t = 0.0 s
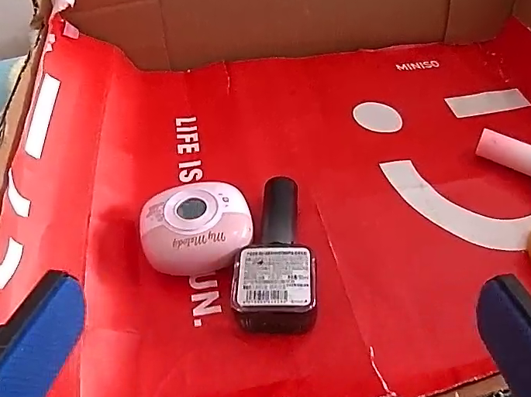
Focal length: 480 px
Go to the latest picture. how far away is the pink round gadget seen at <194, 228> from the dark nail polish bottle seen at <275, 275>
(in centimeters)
4.1

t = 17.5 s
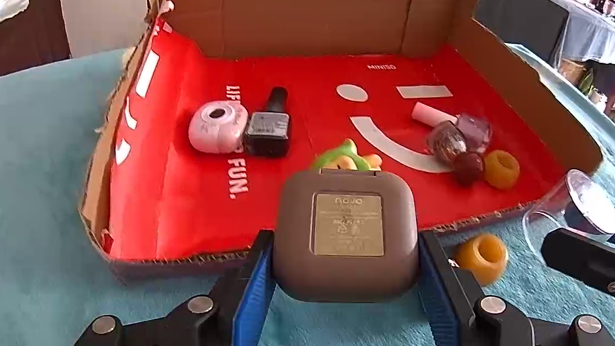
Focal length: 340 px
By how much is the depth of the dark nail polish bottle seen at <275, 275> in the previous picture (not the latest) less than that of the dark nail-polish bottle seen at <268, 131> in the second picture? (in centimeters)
6.1

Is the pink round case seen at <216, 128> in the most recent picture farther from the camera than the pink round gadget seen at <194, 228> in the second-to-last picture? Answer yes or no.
Yes.

